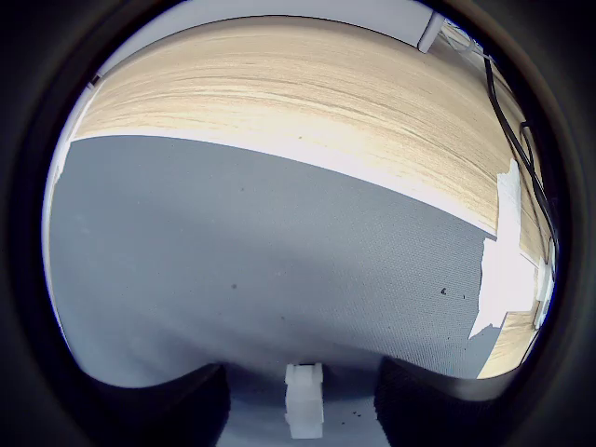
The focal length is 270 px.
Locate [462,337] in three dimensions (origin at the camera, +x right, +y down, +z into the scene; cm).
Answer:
(6.8, 4.5, 7.7)

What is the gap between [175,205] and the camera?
0.084 meters

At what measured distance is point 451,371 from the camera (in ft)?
0.247

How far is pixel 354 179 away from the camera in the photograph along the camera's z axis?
0.083 m

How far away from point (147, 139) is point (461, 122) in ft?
0.466

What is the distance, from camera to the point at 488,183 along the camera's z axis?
81 mm

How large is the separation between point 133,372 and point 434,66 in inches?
9.11

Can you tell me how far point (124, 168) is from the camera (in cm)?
8.7

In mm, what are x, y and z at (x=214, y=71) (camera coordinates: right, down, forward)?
(-39, -73, 89)

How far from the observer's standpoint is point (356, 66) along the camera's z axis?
0.087 m

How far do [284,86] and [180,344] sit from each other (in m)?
0.108

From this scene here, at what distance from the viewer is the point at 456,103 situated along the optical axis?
0.085m

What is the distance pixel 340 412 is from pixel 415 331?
1.76 inches

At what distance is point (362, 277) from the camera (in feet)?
0.264

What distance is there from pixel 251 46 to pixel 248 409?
0.163 m

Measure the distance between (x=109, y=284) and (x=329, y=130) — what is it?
0.382 feet

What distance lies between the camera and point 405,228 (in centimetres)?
8.1

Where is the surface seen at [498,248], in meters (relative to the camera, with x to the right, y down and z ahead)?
(0.088, 0.008, 0.079)
